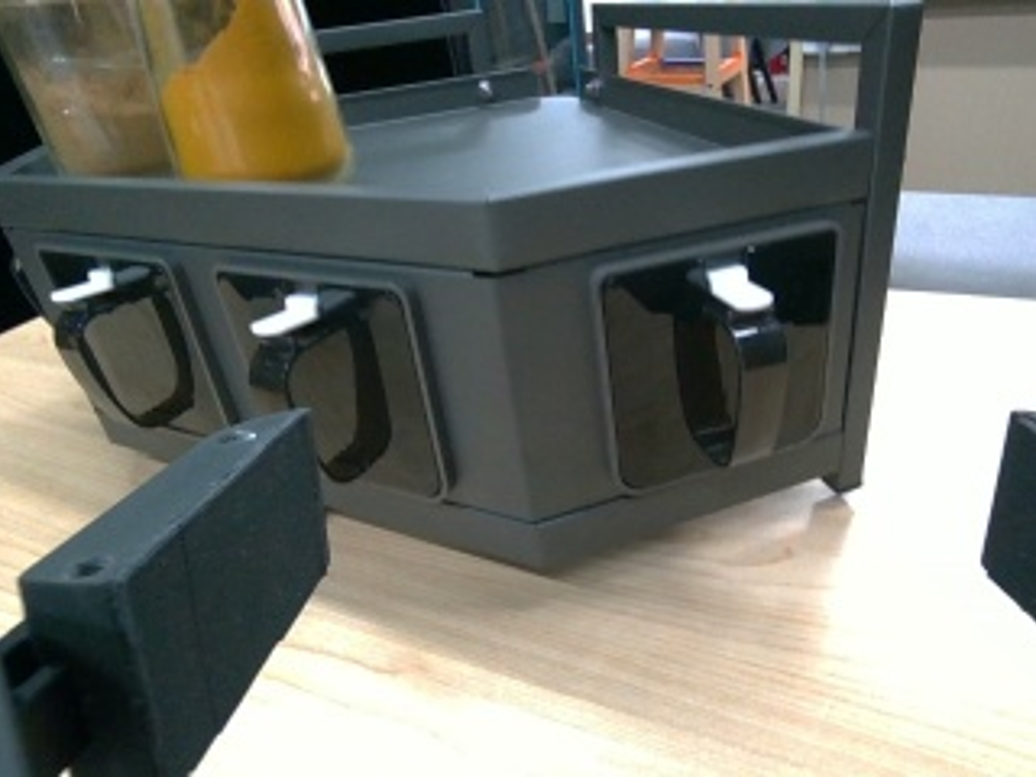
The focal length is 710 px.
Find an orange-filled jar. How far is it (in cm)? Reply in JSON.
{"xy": [244, 89], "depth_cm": 24.7}
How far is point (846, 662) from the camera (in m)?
0.221
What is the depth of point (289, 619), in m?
0.085
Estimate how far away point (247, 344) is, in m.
0.254
